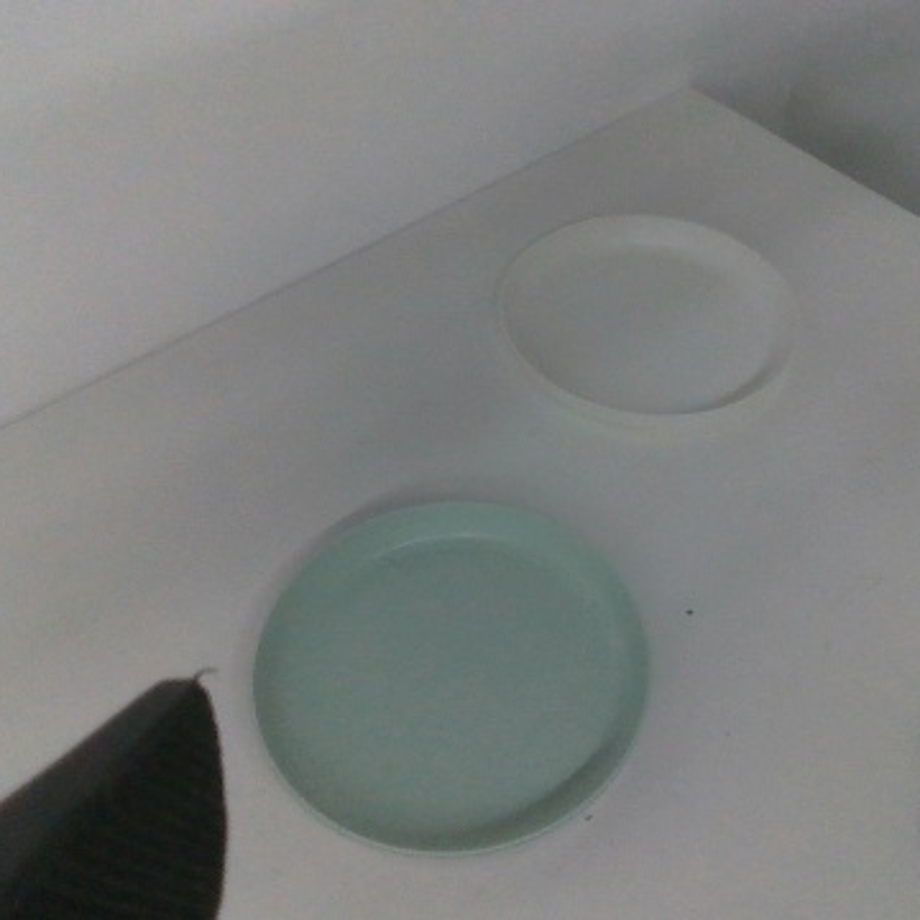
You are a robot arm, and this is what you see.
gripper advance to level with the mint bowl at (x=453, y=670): 38.3 centimeters
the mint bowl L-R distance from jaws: 4.4 centimeters left
